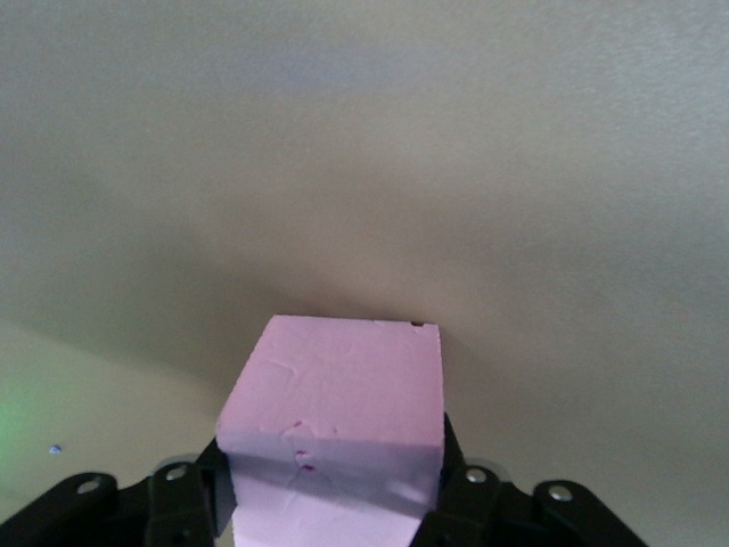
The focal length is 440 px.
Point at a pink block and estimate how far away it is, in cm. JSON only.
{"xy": [330, 424], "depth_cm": 12.0}
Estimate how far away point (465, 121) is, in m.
0.130
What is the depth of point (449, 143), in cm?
13.3
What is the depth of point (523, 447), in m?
0.182
